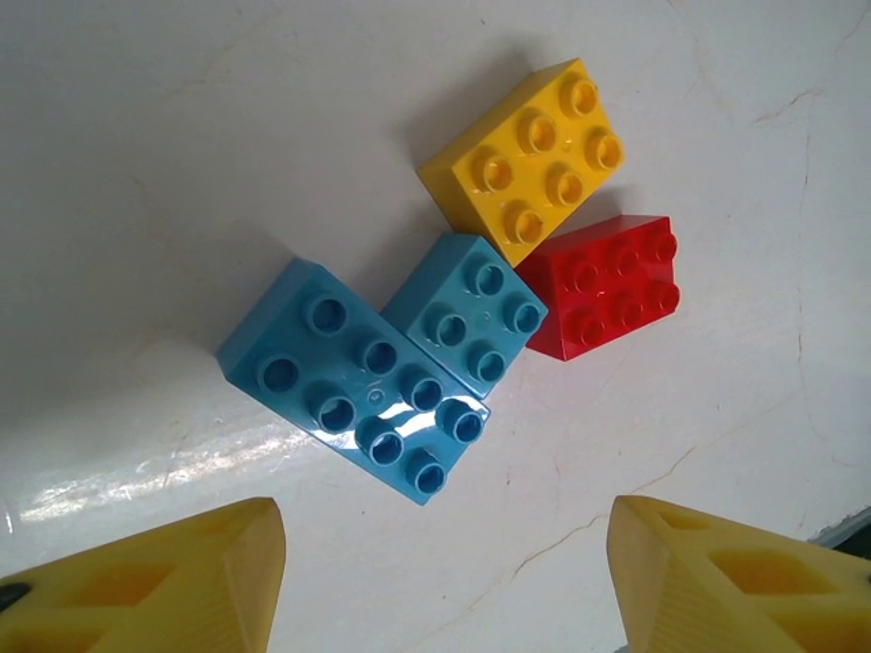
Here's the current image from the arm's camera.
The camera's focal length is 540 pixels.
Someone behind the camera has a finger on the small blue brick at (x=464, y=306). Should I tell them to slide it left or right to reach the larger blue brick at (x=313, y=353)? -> Left.
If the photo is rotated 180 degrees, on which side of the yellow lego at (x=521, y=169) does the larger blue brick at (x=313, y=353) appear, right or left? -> Right.
